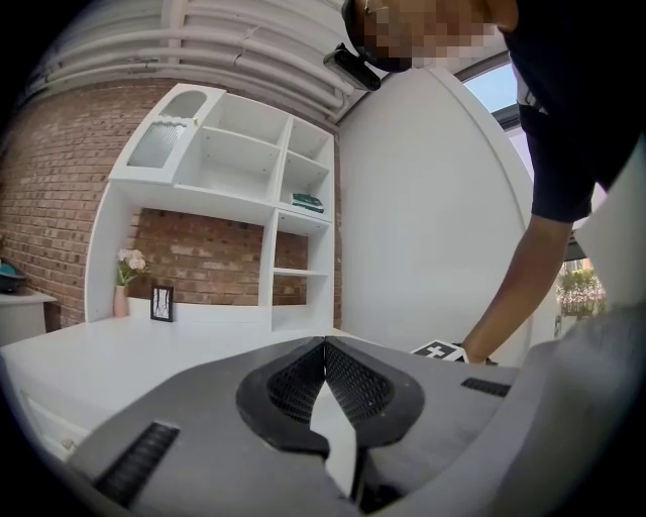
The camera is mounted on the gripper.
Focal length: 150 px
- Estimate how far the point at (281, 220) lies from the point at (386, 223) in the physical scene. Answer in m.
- Around 0.619 m.
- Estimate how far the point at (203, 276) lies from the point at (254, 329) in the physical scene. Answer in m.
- Around 0.409 m.
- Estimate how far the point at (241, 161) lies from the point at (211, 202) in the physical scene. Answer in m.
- Around 0.355 m.
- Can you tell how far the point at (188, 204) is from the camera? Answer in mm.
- Around 529 mm.
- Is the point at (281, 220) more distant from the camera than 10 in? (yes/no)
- Yes.
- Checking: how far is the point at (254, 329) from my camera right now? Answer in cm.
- Around 59.0 cm.
